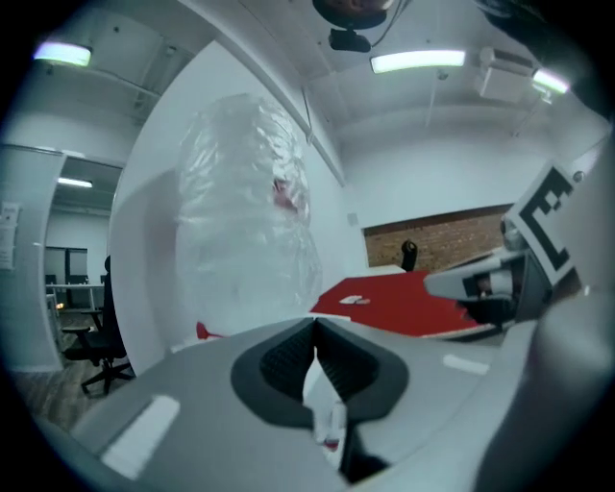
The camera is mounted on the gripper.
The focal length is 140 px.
Q: Tell me how far it is between the spot at (316, 275) and the bottle at (244, 221). Reply in plain English.
A: It's about 0.139 m.
Q: Could you work out the distance between the spot at (425, 244) and the spot at (313, 123)? Reply in plain English.
A: I'd say 2.135 m.
Q: distance camera the bottle at (244, 221)
Reply in plain English.
A: Its depth is about 0.169 m.
Q: What distance separates the spot at (302, 113) from the camera? Reply in plain English.
A: The depth is 0.933 m.
Q: what is distance of the spot at (425, 244) to the camera
Reply in plain English.
A: Roughly 1.806 m from the viewpoint.
Q: I wonder if the spot at (313, 123) is further away from the camera than the spot at (232, 152). Answer yes or no.
A: yes
